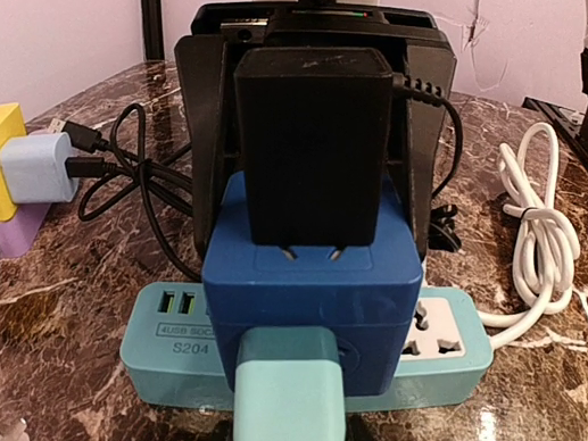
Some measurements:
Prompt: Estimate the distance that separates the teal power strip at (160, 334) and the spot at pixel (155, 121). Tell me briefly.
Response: Just about 12.8 in.

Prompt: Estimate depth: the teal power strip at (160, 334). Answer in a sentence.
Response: The teal power strip at (160, 334) sits about 5.9 in away.

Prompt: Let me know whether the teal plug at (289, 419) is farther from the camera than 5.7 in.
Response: no

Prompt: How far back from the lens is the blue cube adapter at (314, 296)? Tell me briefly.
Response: Depth: 3.8 in.

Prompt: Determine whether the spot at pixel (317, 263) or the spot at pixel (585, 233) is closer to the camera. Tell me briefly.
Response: The spot at pixel (317, 263), by the look of it.

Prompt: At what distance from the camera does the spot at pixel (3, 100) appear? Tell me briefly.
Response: Looks like 15.9 in.

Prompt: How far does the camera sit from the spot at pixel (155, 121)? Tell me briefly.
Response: About 16.3 in from the camera.

